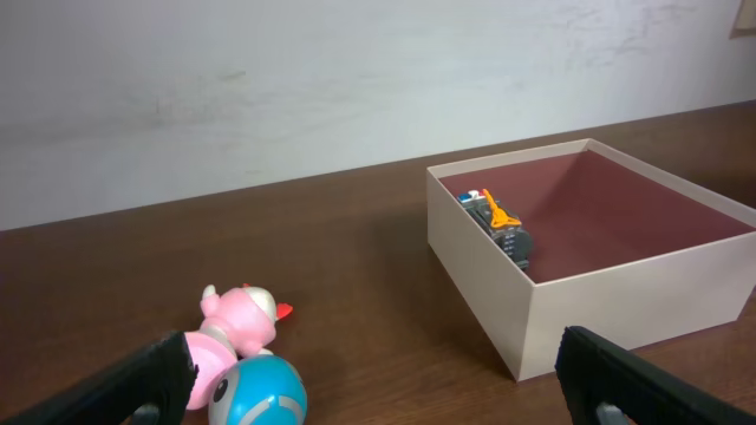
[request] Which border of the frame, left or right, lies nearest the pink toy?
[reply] Left.
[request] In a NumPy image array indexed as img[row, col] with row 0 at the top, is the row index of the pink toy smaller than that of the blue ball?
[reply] Yes.
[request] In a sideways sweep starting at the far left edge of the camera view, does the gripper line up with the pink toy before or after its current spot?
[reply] Before.
